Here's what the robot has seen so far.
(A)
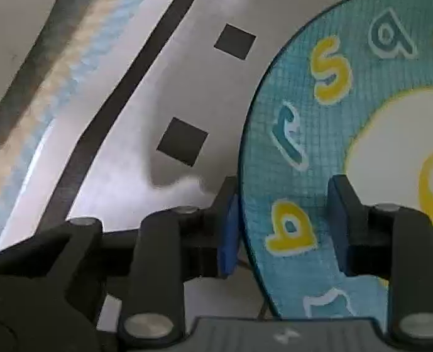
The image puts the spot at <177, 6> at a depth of 20.1 centimeters.
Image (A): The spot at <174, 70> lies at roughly 19.0 centimeters from the camera.
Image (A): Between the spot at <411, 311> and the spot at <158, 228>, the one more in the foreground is the spot at <411, 311>.
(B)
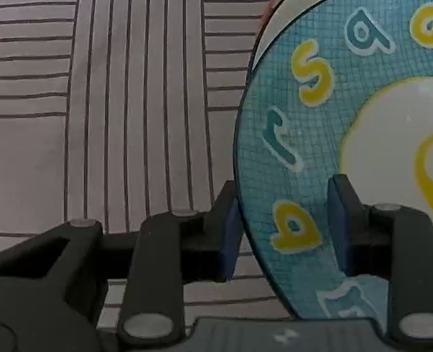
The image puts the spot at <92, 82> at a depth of 23.5 centimeters.
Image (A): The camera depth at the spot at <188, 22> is 19.8 centimeters.
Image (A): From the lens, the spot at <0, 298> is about 7.2 centimeters away.
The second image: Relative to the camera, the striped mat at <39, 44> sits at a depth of 23.8 centimeters.
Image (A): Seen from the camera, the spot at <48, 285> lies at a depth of 7.7 centimeters.
